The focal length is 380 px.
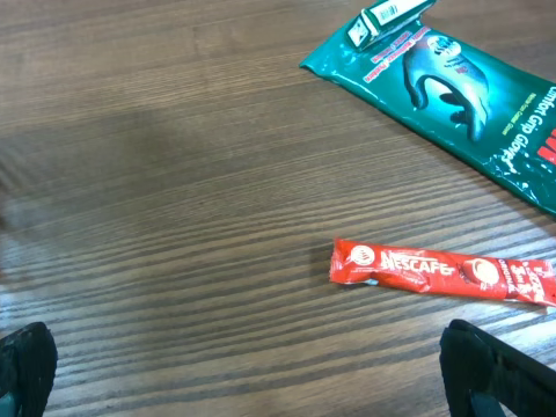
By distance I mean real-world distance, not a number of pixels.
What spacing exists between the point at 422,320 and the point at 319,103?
0.629 ft

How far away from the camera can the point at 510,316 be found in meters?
0.253

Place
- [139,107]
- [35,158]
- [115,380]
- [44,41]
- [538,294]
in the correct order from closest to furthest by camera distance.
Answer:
[115,380]
[538,294]
[35,158]
[139,107]
[44,41]

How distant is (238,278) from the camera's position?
24.8cm

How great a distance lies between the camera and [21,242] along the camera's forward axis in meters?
0.245

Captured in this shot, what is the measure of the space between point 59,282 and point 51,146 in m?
0.116

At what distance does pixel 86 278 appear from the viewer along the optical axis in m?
0.237

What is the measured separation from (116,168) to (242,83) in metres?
0.134

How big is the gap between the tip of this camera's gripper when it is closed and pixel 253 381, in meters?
0.141

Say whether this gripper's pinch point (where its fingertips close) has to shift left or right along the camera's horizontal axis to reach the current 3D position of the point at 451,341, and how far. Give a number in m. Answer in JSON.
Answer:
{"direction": "right", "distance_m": 0.048}

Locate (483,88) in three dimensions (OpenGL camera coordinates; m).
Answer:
(0.177, 0.104, -0.337)

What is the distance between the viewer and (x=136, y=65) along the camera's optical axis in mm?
337

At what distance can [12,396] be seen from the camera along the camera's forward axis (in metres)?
0.077

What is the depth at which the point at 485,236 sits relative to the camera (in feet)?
0.919

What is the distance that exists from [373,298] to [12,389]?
0.695ft

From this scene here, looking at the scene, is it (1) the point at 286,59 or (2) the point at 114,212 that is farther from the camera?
(1) the point at 286,59

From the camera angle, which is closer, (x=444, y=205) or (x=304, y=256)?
(x=304, y=256)

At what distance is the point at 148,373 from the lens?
214 mm

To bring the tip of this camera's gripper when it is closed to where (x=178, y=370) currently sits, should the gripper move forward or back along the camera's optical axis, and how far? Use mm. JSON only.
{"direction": "forward", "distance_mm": 122}

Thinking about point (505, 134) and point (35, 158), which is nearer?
point (35, 158)

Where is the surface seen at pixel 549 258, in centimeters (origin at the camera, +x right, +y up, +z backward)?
(19.0, -3.5, -27.6)

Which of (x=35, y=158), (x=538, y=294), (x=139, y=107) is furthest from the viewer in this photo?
(x=139, y=107)

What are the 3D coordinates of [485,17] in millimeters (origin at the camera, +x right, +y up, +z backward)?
(220, 203, -414)

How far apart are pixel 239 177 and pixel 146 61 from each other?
6.13 inches

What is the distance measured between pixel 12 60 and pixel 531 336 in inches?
18.43

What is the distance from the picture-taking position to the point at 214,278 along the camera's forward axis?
24.6cm

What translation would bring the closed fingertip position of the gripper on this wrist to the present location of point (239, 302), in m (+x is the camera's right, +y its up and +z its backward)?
(-0.017, -0.026, -0.145)
